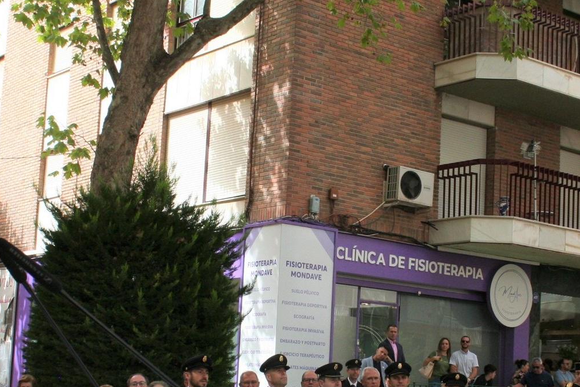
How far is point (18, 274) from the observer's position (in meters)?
2.88

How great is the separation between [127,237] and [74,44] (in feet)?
20.6

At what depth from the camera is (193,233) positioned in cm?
1375

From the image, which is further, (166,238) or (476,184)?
(476,184)

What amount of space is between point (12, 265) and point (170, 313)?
33.6 feet

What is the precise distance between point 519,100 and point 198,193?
653 cm

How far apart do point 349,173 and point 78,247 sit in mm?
6540

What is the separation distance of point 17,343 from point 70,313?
1021cm

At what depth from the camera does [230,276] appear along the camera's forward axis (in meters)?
15.1

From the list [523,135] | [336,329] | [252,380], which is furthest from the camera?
[523,135]

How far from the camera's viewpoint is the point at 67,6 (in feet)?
59.0

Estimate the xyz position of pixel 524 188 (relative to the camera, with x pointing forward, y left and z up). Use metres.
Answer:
(20.20, -4.57, 0.09)

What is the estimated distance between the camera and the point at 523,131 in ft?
69.5

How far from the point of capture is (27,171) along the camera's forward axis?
82.8ft

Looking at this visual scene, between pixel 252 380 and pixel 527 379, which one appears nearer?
pixel 252 380

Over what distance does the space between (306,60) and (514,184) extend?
16.1ft

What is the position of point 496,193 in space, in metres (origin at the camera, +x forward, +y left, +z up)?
(19.94, -3.97, 0.00)

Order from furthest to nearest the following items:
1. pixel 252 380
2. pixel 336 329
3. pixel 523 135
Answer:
1. pixel 523 135
2. pixel 336 329
3. pixel 252 380

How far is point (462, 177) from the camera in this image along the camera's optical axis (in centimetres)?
1975

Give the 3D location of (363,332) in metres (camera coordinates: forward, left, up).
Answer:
(18.28, -1.31, -2.46)

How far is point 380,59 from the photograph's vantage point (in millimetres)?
17013

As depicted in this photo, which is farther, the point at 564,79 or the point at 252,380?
the point at 564,79

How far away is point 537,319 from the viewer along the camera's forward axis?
2064cm
